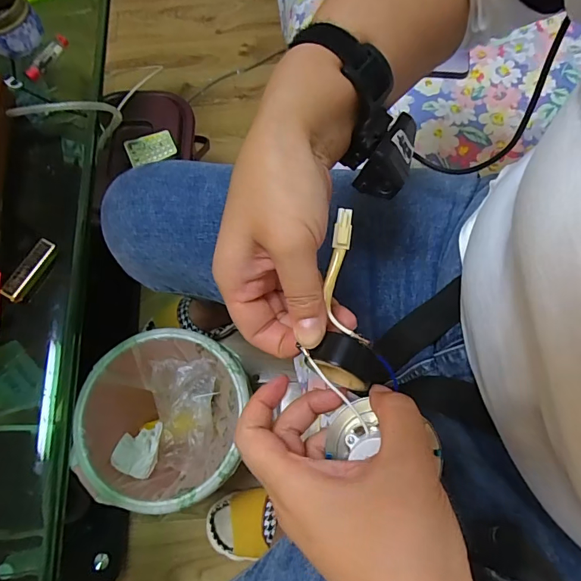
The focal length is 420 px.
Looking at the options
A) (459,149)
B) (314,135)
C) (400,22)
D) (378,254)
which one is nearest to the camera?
(314,135)

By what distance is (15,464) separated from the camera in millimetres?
714

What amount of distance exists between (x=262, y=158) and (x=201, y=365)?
52.2cm

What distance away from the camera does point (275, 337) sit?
255 millimetres

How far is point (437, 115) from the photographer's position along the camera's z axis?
579 mm

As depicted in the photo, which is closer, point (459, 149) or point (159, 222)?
point (159, 222)

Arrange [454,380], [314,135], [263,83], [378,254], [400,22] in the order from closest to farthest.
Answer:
[314,135]
[400,22]
[454,380]
[378,254]
[263,83]

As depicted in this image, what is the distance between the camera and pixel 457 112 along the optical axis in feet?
1.904

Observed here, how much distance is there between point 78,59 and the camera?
1061mm

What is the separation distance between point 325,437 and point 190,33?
1.274 m

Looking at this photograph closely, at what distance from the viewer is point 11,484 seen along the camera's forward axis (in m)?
0.695

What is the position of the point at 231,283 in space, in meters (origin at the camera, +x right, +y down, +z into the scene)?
(-0.034, -0.004, 0.243)

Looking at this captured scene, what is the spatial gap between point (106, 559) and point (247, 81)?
1125 mm

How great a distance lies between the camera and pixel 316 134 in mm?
247

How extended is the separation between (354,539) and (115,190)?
0.403 m

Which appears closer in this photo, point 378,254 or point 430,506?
point 430,506

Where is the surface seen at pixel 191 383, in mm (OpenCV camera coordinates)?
(-163, 152, 686)

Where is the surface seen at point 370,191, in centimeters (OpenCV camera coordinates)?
(5.6, -6.9, 29.0)

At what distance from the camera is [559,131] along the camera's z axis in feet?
0.723

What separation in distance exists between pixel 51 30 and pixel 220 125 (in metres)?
0.434

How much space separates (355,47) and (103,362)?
564 mm

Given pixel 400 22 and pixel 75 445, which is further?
pixel 75 445

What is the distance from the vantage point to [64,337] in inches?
25.43
